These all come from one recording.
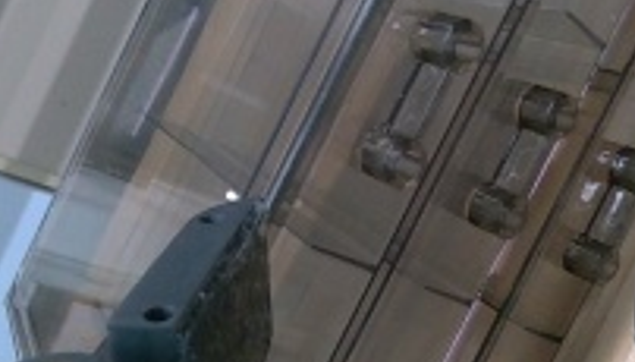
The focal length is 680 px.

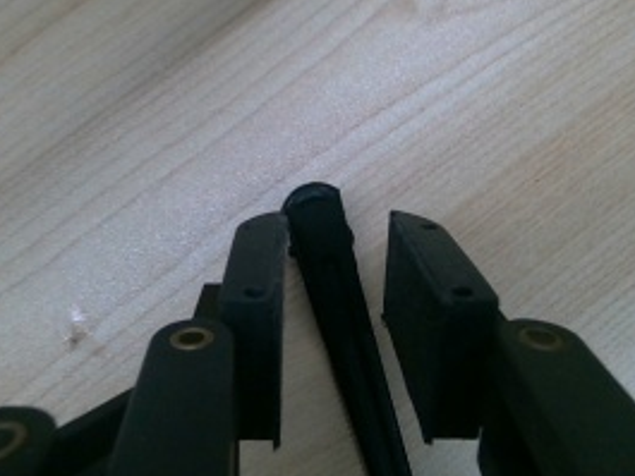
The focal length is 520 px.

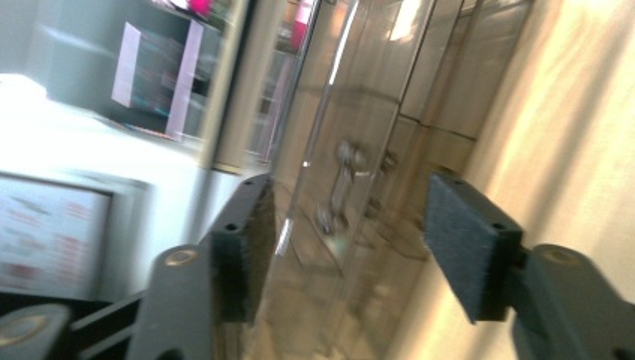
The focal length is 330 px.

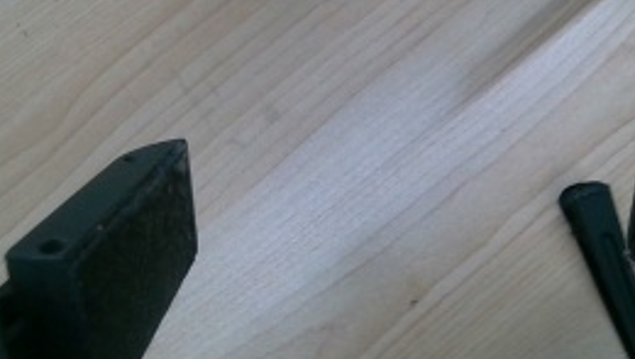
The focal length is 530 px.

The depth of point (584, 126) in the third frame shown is 12.8cm.
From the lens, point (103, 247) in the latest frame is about 7.1cm away.
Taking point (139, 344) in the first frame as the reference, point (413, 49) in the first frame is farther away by 6.4cm.
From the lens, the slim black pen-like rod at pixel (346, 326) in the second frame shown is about 10.7cm away.
